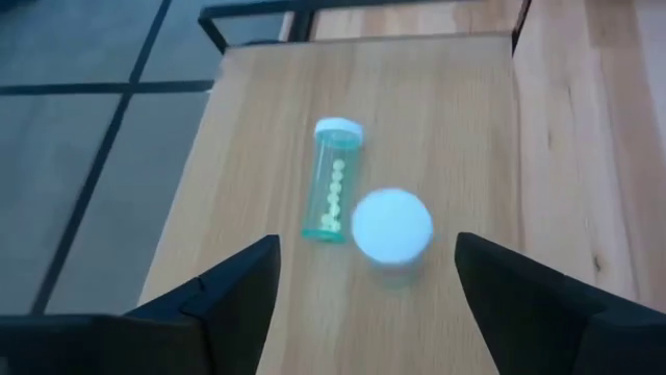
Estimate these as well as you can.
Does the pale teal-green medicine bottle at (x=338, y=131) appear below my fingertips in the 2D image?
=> No.
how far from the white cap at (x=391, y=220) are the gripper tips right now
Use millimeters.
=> 14 mm away.
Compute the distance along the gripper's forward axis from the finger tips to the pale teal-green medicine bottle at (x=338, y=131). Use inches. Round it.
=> Approx. 3 in.
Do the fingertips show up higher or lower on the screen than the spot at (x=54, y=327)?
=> In the photo, the fingertips appear higher than the spot at (x=54, y=327).
